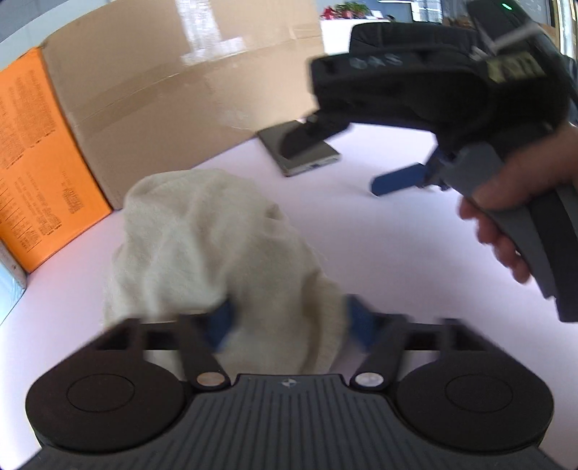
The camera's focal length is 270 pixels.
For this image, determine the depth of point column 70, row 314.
21.6 cm
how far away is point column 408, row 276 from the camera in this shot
19.4 cm
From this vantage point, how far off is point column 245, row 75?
35.8 cm
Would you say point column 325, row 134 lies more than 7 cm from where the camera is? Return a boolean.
true
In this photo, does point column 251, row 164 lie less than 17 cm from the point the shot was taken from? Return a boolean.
false
